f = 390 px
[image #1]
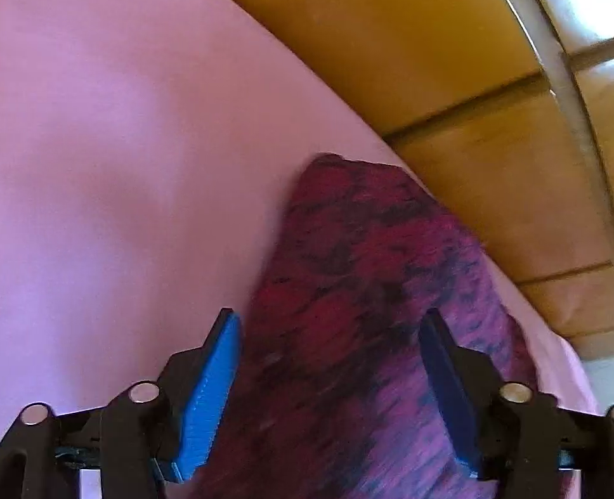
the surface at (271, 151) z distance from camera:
20.2 cm
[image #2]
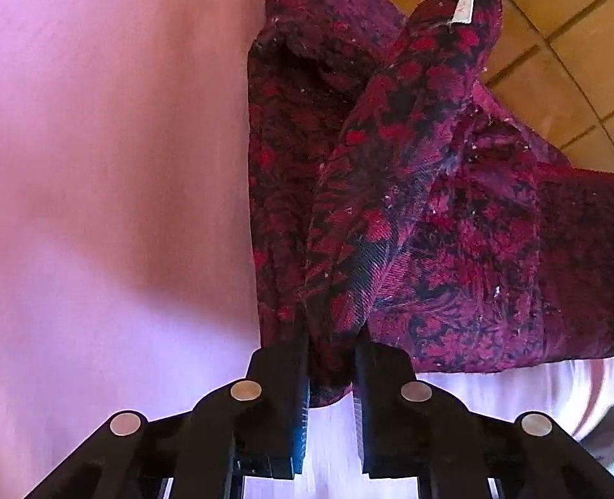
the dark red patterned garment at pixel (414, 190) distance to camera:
10.6 cm
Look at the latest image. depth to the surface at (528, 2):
46.5 cm
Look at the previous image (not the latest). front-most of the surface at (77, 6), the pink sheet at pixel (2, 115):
The pink sheet at pixel (2, 115)
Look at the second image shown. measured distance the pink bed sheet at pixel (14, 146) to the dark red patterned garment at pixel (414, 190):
14.2 cm
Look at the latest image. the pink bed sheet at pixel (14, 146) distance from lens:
11.2 cm
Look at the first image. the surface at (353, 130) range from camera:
26.7 cm
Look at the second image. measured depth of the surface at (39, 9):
13.7 cm
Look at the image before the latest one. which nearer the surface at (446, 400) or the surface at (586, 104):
The surface at (446, 400)
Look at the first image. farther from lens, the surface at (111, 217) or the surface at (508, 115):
The surface at (508, 115)
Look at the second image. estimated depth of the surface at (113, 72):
15.5 cm
